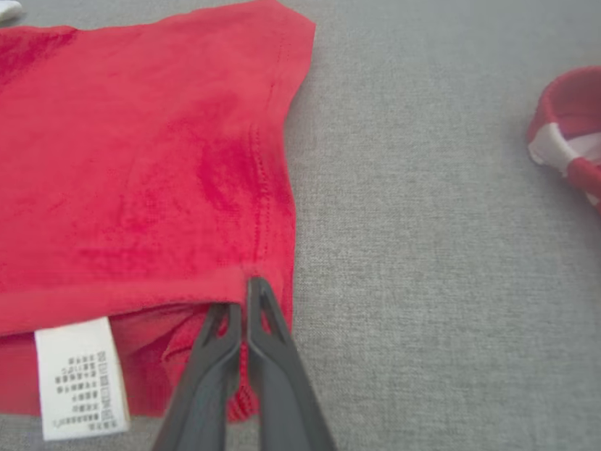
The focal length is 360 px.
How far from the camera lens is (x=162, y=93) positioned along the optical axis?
0.658 feet

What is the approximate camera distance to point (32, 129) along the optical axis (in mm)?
191

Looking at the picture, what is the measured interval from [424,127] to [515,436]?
13.7 centimetres

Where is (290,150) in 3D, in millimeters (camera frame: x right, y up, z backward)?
(-6, 37, -184)

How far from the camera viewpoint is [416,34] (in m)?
0.233

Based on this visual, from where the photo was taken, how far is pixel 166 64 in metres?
0.212

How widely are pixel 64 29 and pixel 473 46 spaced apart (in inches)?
10.27

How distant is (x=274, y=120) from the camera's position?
17.3 cm

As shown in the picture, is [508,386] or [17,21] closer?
[508,386]

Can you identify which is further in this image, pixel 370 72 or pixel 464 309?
pixel 370 72

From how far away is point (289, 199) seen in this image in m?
0.160

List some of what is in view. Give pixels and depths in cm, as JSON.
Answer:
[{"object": "white printed care label", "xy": [81, 377], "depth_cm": 8.6}]

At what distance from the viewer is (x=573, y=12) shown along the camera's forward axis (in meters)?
0.246

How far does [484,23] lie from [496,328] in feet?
0.615

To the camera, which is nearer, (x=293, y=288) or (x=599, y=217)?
(x=293, y=288)

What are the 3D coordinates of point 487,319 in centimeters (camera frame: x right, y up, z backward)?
(7.0, -3.6, -14.6)

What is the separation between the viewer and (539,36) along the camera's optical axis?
232 millimetres

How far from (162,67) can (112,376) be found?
187 mm
